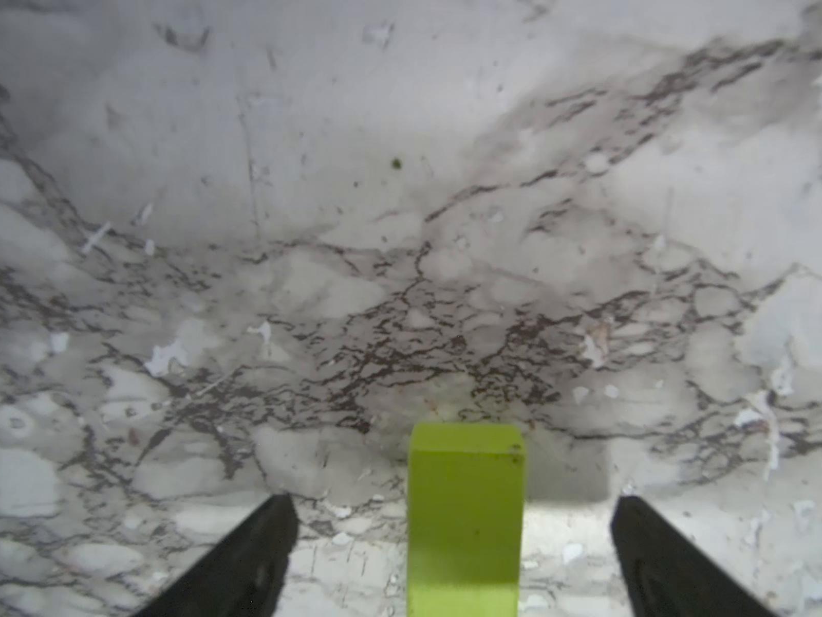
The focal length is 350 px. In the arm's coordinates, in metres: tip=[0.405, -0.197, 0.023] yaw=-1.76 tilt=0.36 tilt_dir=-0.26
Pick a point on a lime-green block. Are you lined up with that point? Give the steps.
Lime-green block: at (464, 523)
Going straight down, the gripper lands at: (452, 510)
Error right in the picture ≈ 0.003 m
Error up in the picture ≈ 0.002 m
Picture right, in the arm's axes = (cos(yaw), sin(yaw)) = (cos(-1.76), sin(-1.76)) = (-0.188, -0.982)
Picture up, in the arm's axes = (-sin(yaw), cos(yaw)) = (0.982, -0.188)
Move = error right × picture right + error up × picture up = 0.003 × (-0.188, -0.982) + 0.002 × (0.982, -0.188) = (0.001, -0.003) m
New position = tip + move = (0.405, -0.197) + (0.001, -0.003) = (0.406, -0.200) m
Distance to move = √(0.001² + (-0.003)²) = 0.003 m
Lined up (within 0.02 m)? 0.003 < 0.02, so yes
